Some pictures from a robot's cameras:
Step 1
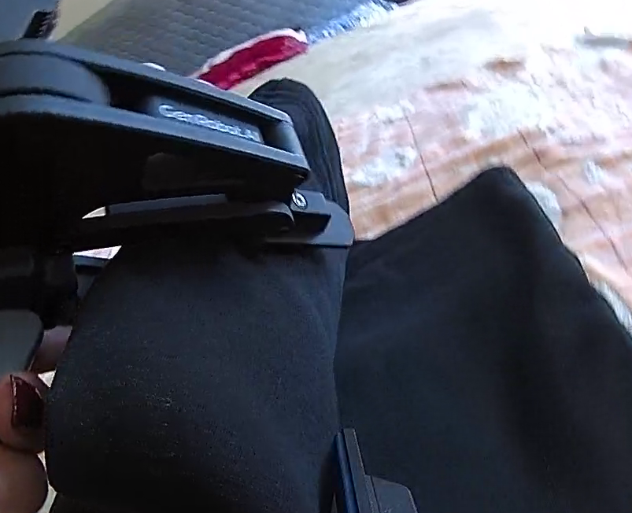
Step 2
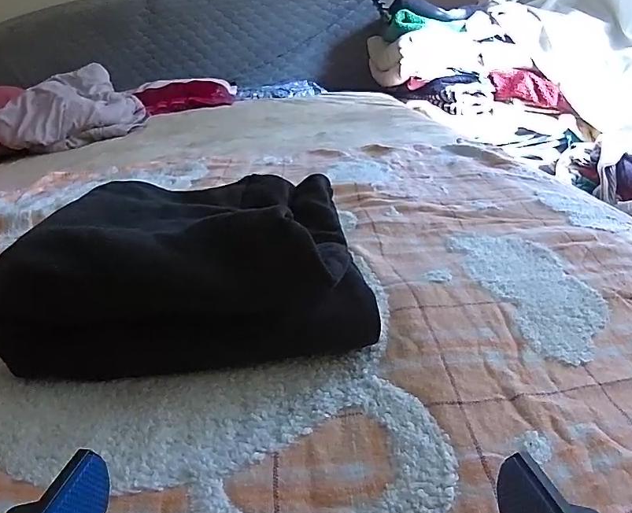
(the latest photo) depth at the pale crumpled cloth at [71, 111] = 1156 mm
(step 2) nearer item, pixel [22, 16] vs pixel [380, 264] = pixel [380, 264]
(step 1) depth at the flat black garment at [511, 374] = 173 mm
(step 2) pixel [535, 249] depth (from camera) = 353 mm
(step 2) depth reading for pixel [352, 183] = 555 mm
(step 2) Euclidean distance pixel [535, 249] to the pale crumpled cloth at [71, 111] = 1220 mm
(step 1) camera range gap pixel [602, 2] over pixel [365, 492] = 1096 mm
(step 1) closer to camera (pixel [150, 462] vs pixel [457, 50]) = pixel [150, 462]
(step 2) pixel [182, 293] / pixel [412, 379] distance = 110 mm
